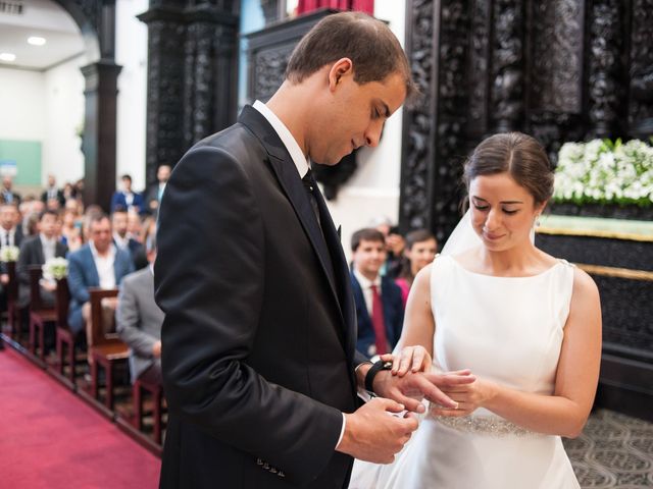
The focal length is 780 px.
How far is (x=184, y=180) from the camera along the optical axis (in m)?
1.46

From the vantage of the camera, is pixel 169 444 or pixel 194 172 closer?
pixel 194 172

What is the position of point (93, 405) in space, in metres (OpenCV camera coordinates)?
(-1.74, 1.21, 5.81)

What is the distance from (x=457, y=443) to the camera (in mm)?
2227

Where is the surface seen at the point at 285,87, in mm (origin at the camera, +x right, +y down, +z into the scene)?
(-89, -339, 1673)

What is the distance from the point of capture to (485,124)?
671 centimetres

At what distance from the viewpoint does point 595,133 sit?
6.12m

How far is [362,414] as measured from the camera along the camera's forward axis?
61.0 inches

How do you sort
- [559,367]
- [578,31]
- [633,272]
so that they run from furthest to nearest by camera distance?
[578,31] > [633,272] > [559,367]

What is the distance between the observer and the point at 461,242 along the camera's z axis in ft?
8.71

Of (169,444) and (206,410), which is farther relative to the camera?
(169,444)

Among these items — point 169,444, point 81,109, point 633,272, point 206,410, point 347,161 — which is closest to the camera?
point 206,410

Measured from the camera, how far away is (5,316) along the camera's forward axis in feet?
30.0

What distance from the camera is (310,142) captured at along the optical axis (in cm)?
166

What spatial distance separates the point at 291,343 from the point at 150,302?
12.2 ft

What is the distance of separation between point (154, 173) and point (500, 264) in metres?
10.1

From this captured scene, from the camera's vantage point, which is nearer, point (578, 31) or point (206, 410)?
point (206, 410)

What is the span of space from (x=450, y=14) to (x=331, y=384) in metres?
5.67

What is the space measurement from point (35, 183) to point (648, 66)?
1958 centimetres

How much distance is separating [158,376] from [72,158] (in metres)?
16.7

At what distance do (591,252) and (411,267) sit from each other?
4.05ft

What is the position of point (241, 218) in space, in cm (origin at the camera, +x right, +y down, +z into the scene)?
(-16, -5, 143)

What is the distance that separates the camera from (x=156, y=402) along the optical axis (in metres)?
4.79
